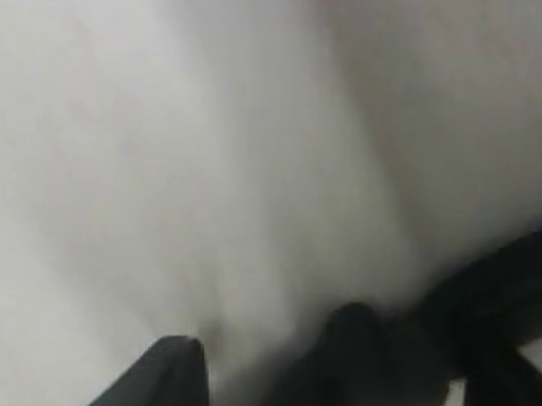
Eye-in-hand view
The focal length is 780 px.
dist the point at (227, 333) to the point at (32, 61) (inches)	2
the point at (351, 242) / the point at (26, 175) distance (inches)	2
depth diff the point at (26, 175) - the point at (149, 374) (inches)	1
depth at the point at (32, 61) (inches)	5
